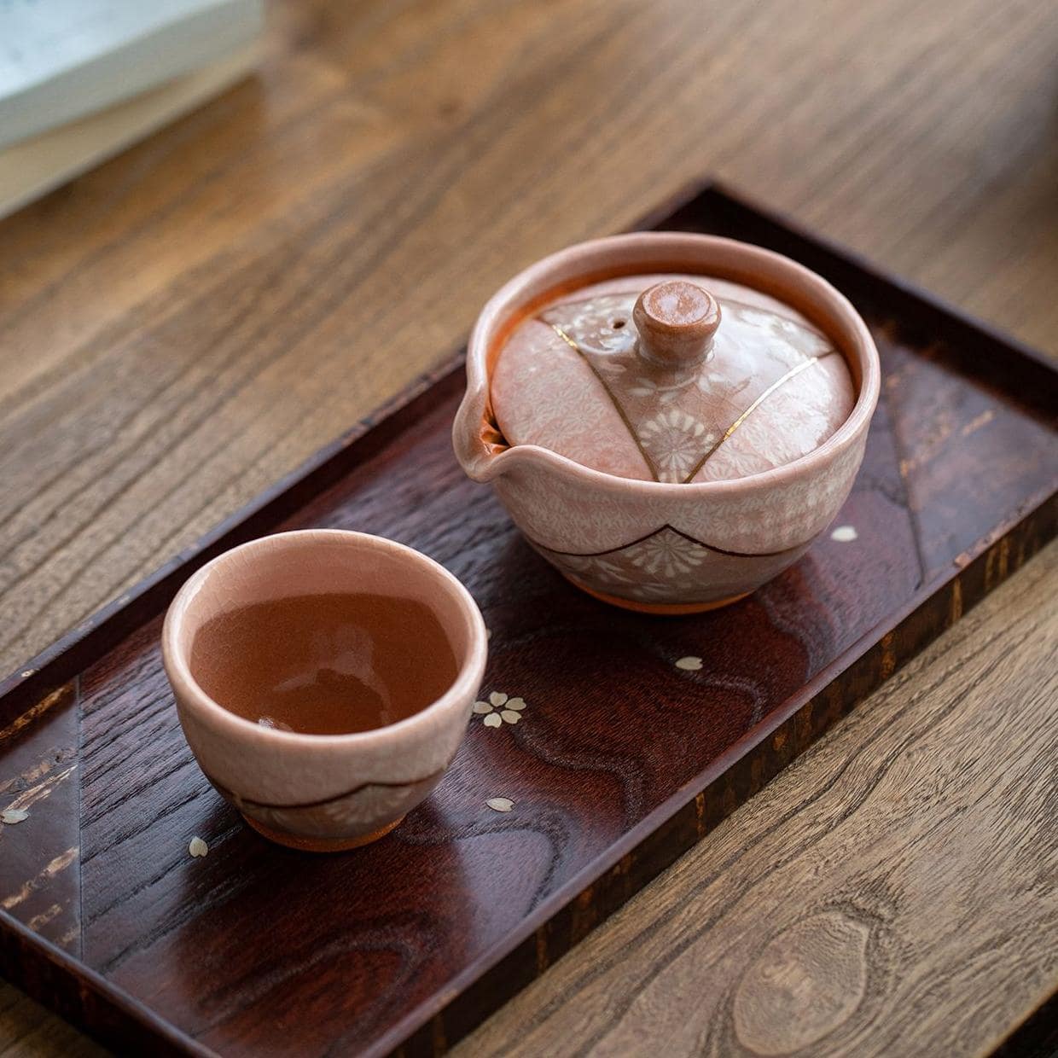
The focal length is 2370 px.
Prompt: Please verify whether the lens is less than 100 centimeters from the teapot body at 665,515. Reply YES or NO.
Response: YES

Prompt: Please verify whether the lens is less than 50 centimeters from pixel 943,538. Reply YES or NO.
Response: NO

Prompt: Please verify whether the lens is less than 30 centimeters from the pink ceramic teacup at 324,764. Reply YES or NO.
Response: NO

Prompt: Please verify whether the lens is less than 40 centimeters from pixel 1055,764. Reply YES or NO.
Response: NO

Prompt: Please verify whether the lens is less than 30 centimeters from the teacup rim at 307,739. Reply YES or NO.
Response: NO

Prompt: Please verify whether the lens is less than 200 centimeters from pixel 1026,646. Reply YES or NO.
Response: YES

